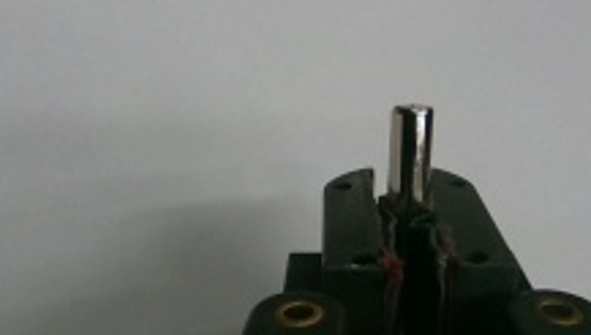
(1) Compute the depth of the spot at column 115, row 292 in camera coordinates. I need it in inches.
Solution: About 4.4 in
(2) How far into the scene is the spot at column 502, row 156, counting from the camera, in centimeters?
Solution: About 18.2 cm
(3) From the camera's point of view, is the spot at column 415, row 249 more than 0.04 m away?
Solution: Yes
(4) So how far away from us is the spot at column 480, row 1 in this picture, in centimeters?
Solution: About 22.9 cm
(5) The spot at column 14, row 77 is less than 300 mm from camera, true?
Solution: Yes
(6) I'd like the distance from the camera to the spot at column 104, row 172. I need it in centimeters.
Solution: About 12.6 cm
